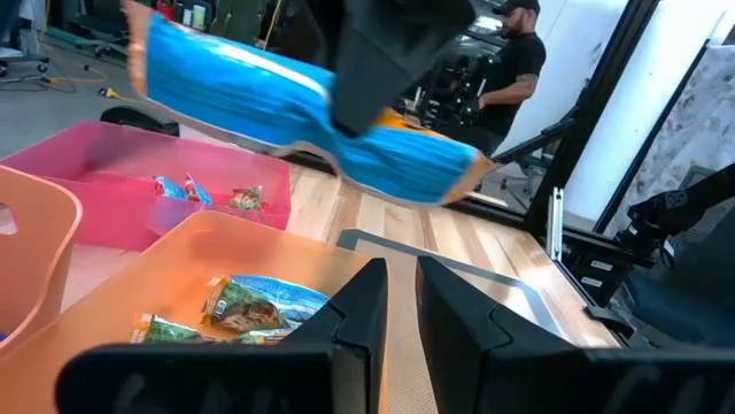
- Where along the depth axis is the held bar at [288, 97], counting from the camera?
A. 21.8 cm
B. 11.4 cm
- B. 11.4 cm
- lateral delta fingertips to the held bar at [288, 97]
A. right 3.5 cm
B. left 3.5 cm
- B. left 3.5 cm
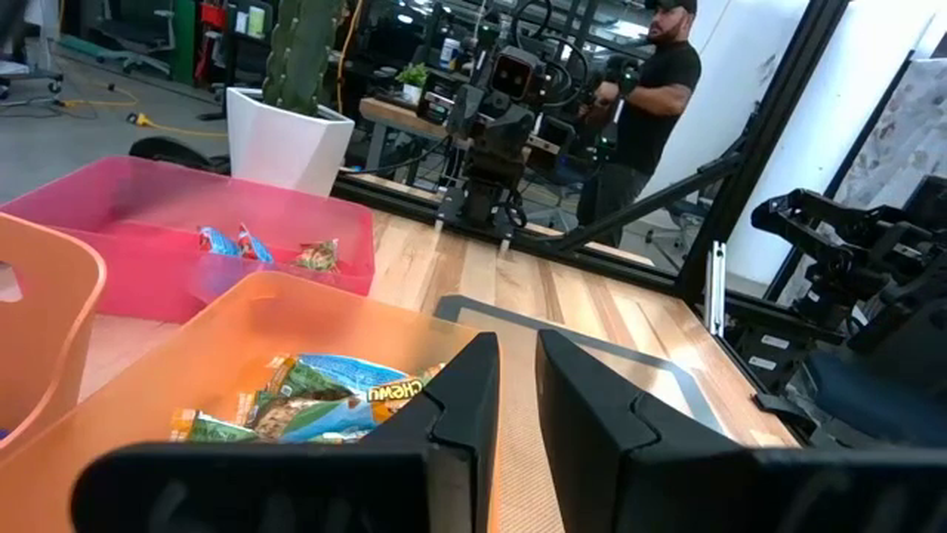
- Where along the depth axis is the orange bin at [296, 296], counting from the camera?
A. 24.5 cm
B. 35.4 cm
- B. 35.4 cm
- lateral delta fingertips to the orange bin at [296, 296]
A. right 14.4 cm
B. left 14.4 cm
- B. left 14.4 cm
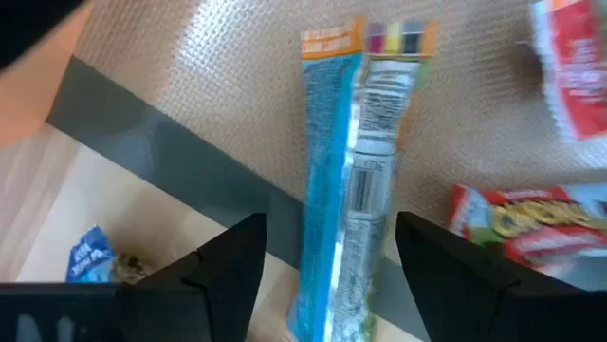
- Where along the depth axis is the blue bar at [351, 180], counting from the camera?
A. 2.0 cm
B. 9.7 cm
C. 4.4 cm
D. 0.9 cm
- B. 9.7 cm
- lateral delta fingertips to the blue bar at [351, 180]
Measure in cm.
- Right 0.4 cm.
